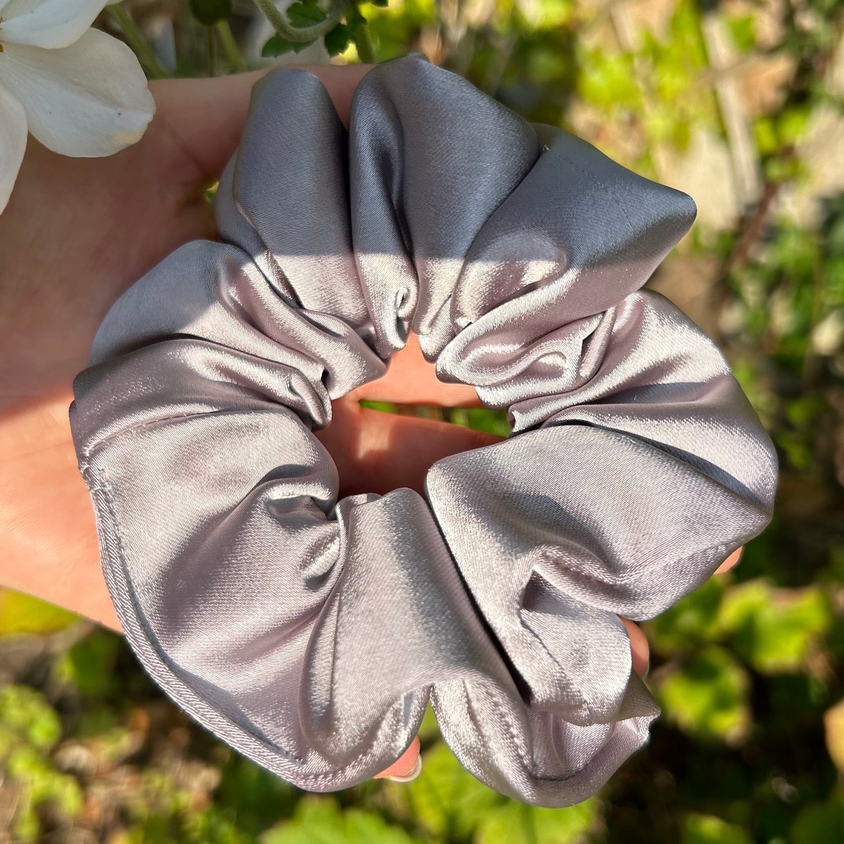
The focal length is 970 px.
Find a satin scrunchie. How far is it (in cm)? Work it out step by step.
Pixel: (490, 518)
Edge pixels: (409, 741), (414, 57)
Size in the image = sqrt((414 - 409)^2 + (741 - 57)^2) = 684 px
Real size: about 12.2 cm
Depth = focal length * real size / size in the image = 970 * 12.2 / 684 = 17.3 cm
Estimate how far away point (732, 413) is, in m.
0.173
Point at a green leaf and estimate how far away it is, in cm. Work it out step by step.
Pixel: (775, 624)
Edge pixels: (721, 620), (828, 628)
Size in the image = sqrt((828 - 721)^2 + (628 - 620)^2) = 107 px
Real size: about 2.7 cm
Depth = focal length * real size / size in the image = 970 * 2.7 / 107 = 24.5 cm
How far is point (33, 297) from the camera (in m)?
0.188
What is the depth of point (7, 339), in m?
0.187
